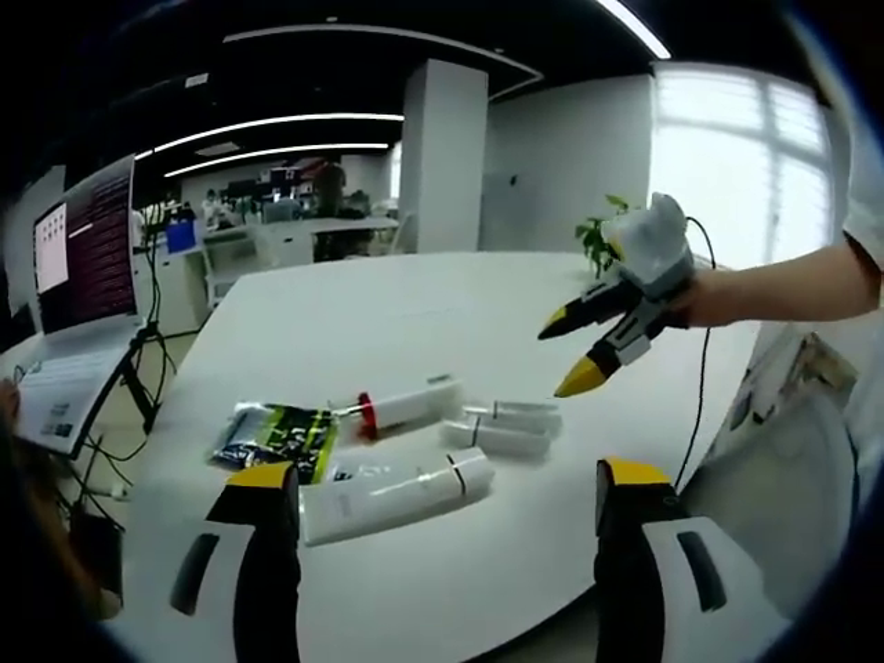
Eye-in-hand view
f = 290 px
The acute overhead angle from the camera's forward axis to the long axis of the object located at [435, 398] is 55 degrees.
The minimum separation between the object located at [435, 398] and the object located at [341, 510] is 7.5 centimeters.
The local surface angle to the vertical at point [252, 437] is 89 degrees.
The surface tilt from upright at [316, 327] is 90 degrees.
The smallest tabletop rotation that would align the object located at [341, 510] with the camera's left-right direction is 17 degrees.
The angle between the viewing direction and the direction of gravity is 64 degrees.
